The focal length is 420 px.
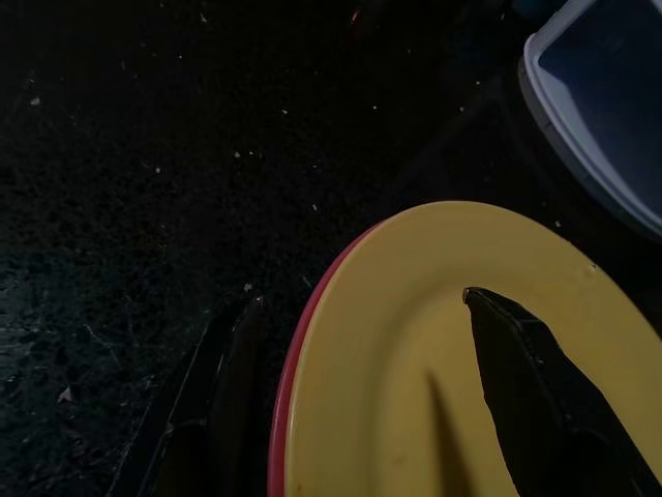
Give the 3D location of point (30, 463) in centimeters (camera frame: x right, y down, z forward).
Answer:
(-6.9, 5.1, 9.6)

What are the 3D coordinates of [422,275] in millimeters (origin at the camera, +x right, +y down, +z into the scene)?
(35, 13, 161)

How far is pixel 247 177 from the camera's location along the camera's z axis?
0.170m

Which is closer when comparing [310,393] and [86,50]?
[310,393]

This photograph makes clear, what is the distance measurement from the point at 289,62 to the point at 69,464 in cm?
19.7

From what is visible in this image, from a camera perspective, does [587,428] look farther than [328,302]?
No

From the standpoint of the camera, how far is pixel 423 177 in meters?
0.225

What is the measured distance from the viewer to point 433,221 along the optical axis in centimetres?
17.0

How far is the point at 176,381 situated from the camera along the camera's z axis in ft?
0.246

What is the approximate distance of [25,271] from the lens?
0.386 ft

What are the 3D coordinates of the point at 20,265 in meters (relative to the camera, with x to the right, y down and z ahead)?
(-0.088, 0.006, 0.118)

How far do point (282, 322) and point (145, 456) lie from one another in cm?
8.1

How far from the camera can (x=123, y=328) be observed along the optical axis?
4.74 inches

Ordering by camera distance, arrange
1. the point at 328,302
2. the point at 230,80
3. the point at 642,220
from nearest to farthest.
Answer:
the point at 328,302 → the point at 230,80 → the point at 642,220

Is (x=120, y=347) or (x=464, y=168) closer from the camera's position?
(x=120, y=347)

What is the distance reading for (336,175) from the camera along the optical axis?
0.639 ft

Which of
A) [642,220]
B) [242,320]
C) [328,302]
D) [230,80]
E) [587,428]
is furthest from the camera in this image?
[642,220]

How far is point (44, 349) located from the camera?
11.0 centimetres

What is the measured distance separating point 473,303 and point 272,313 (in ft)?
0.218

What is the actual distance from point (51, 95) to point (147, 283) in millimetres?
81

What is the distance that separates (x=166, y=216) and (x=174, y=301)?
0.105 feet

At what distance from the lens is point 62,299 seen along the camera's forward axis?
4.64 inches

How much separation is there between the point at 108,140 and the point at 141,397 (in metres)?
0.092
